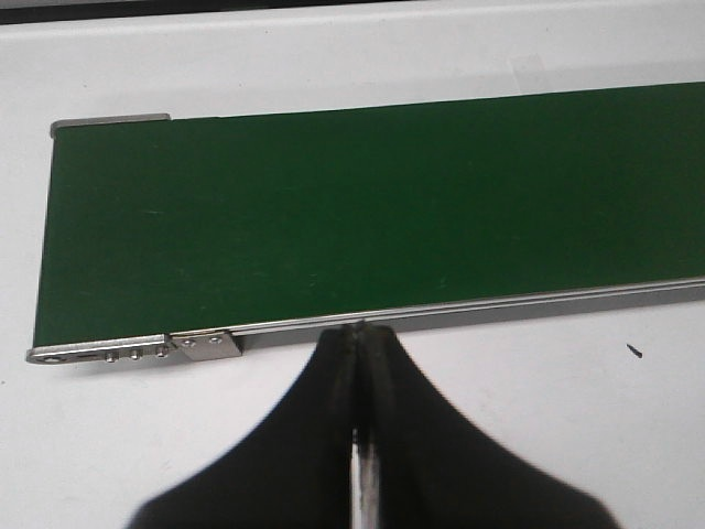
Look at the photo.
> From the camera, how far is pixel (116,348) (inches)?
Around 12.3 inches
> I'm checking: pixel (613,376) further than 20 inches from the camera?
No
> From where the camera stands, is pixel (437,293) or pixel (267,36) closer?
Pixel (437,293)
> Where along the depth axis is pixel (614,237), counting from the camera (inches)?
Around 14.0 inches
